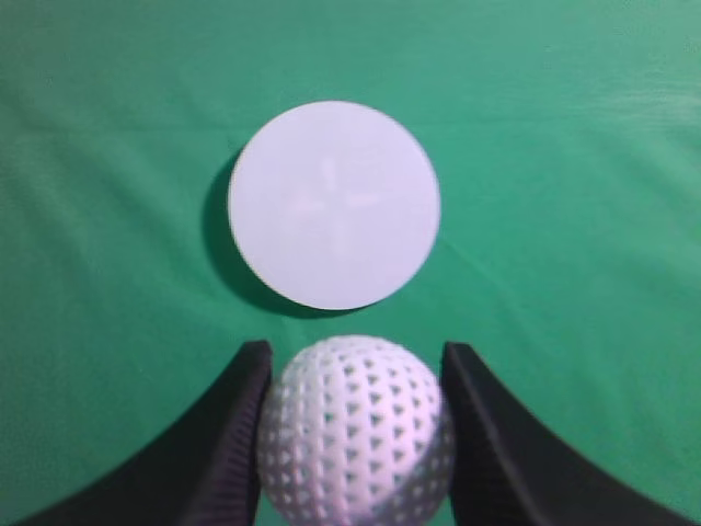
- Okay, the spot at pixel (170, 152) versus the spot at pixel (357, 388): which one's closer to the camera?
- That would be the spot at pixel (357, 388).
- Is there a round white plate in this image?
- yes
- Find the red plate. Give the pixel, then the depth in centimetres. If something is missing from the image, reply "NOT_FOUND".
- NOT_FOUND
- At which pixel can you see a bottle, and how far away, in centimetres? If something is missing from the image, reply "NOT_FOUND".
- NOT_FOUND
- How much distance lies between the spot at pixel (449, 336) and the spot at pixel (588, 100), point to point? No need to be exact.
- They're about 15 cm apart.
